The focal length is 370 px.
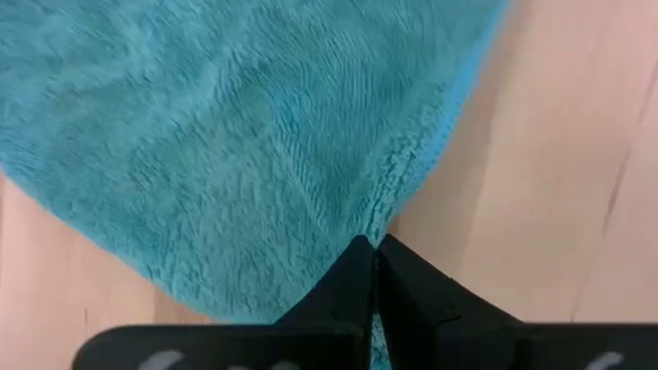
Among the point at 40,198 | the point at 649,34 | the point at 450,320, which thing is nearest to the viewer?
the point at 450,320

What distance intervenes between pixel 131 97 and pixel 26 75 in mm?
51

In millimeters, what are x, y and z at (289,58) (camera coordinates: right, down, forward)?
(-16, -50, 146)

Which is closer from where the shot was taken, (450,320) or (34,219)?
(450,320)

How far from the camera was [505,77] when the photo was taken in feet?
0.460

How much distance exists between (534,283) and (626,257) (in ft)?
0.116

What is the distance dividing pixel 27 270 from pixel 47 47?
4.33 inches

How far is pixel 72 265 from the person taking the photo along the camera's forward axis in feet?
0.595

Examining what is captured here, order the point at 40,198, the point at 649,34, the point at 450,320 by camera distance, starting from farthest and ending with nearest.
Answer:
the point at 40,198, the point at 649,34, the point at 450,320

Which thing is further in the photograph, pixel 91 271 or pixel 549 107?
pixel 91 271

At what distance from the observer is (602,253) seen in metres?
0.140

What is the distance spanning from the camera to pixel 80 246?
180mm

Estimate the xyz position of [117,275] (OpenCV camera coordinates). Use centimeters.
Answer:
(-10.2, 4.4, 17.8)

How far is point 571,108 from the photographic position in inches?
5.40

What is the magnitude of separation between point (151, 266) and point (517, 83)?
0.172m

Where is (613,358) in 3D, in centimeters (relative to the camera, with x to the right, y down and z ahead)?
(2.7, 1.7, 3.4)

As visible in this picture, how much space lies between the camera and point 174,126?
0.157m

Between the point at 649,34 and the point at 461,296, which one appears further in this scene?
the point at 649,34

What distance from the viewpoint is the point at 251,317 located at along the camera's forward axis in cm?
16.2

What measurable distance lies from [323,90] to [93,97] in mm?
102

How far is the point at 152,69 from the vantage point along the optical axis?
0.157 m

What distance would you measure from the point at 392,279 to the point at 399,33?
0.097m

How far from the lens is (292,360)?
35 millimetres
